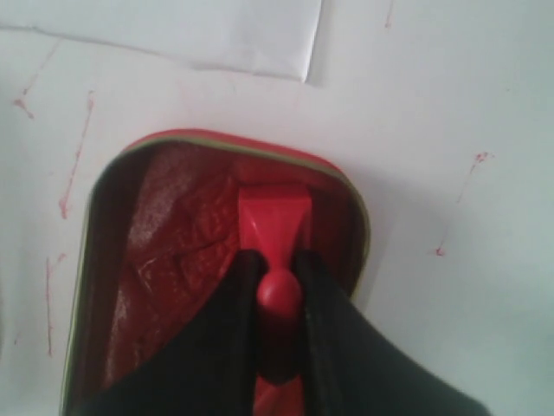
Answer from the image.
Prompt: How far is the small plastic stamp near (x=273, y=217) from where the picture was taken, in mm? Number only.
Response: 115

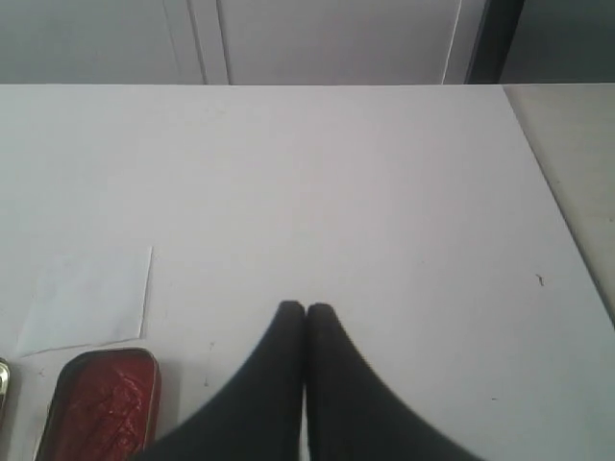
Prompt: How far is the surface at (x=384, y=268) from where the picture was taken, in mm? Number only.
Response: 482

